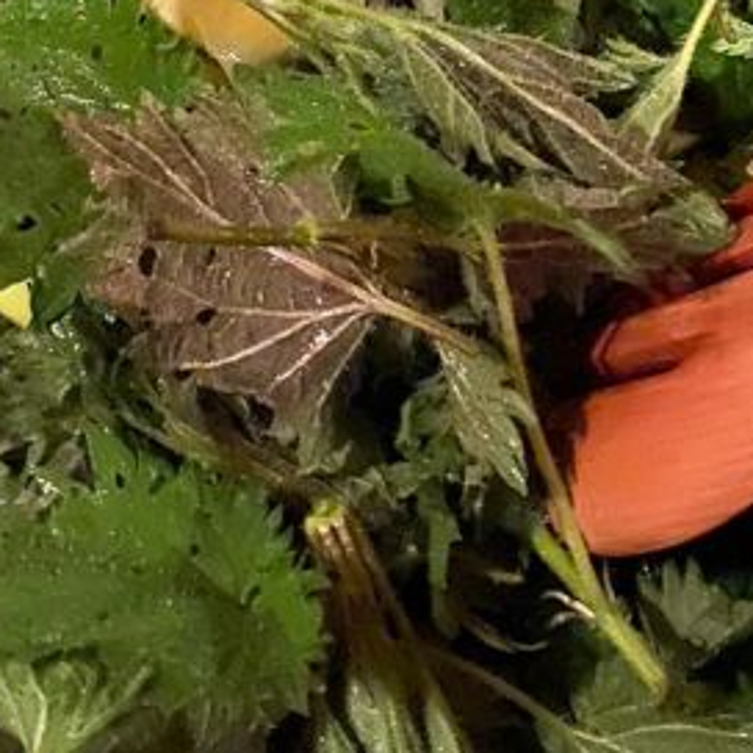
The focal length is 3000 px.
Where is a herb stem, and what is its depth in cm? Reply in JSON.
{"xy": [560, 499], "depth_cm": 44.9}
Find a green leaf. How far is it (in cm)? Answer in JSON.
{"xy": [139, 596], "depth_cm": 42.5}
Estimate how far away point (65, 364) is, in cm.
47.0
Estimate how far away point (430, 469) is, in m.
0.453
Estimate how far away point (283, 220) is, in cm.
43.2
